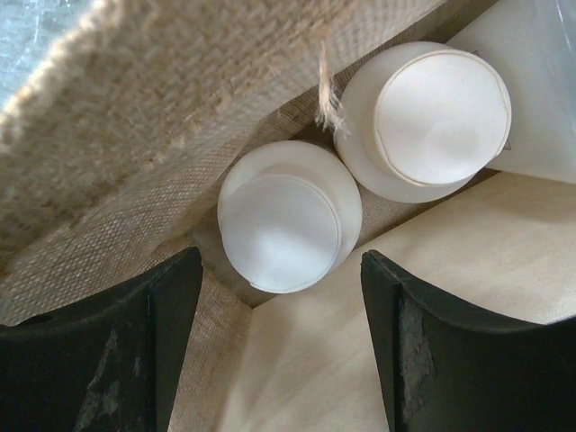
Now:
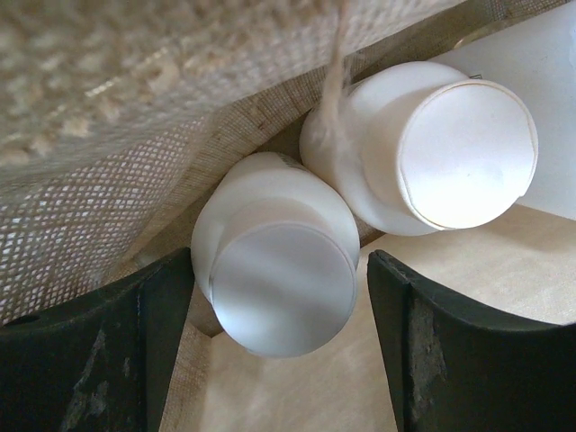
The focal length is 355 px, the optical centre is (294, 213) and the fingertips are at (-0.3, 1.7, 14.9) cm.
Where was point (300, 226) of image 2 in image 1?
[289, 179]
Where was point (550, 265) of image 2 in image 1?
[555, 235]
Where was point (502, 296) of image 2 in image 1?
[505, 265]
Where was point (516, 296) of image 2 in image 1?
[517, 264]
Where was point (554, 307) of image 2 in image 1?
[547, 271]
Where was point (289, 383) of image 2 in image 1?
[312, 344]
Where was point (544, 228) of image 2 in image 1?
[561, 203]
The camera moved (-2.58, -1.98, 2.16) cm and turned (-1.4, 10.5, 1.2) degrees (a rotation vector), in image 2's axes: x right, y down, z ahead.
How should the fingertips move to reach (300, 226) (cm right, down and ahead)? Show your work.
In image 1: (289, 179)
Lens distortion: small
Corrected for the turn = (289, 179) rotated by (1.4, -10.5, -1.2) degrees = (222, 170)
Shift in x = 222 − 300 = -78 px
Pixels from centre = 222 − 294 = -72 px
Depth = (focal length × move right − pixels from centre × move ahead) / shift = (355 × (-2.58) − (-72) × 2.16) / (-78) = (-915.9 − (-155.52)) / (-78) = -760.38 / (-78) = 9.7 cm
Right of the camera = (x − centre x) × depth / focal length = (300 − 294) × 9.7 / 355 = 0.2 cm
Down from the camera = (y − centre y) × depth / focal length = (226 − 213) × 9.7 / 355 = 0.4 cm
Offset = (right, down, depth) − fingertips = (0.2, 0.4, 9.7) − (-0.3, 1.7, 14.9) = (0.5, -1.3, -5.2) cm
If I closed now, would that point be between the fingertips? no
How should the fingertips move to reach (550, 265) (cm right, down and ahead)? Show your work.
In image 1: (555, 235)
Lens distortion: small
Corrected for the turn = (555, 235) rotated by (1.4, -10.5, -1.2) degrees = (466, 220)
Shift in x = 466 − 550 = -84 px
Pixels from centre = 466 − 294 = 172 px
Depth = (focal length × move right − pixels from centre × move ahead) / shift = (355 × (-2.58) − 172 × 2.16) / (-84) = (-915.9 − 371.52) / (-84) = -1287.42 / (-84) = 15.3 cm
Right of the camera = (x − centre x) × depth / focal length = (550 − 294) × 15.3 / 355 = 11.0 cm
Down from the camera = (y − centre y) × depth / focal length = (265 − 213) × 15.3 / 355 = 2.2 cm
Offset = (right, down, depth) − fingertips = (11.0, 2.2, 15.3) − (-0.3, 1.7, 14.9) = (11.3, 0.5, 0.4) cm
If I closed now, would that point be between the fingertips? no
